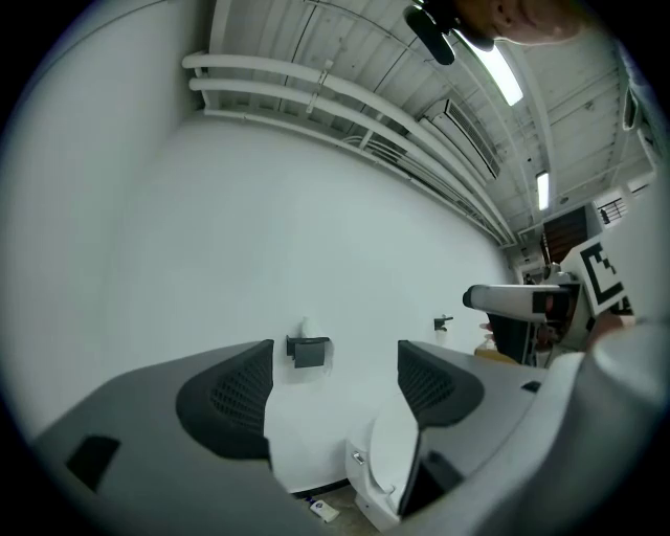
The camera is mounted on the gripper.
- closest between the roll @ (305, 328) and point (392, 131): The roll @ (305, 328).
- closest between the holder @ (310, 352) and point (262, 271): The holder @ (310, 352).
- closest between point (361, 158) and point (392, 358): Point (392, 358).
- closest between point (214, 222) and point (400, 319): Point (214, 222).
